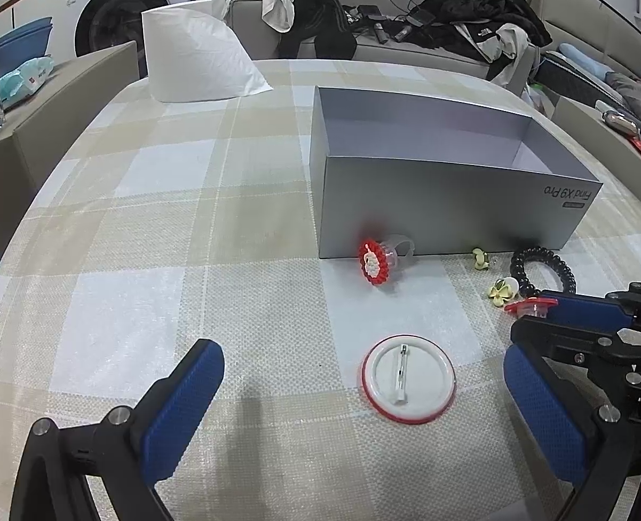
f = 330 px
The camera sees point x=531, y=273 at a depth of 18.0 cm.
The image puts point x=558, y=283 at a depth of 17.5 cm.
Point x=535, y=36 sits 103.4 cm from the camera.
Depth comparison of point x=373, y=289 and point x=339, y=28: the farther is point x=339, y=28.
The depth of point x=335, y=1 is 110.1 cm.
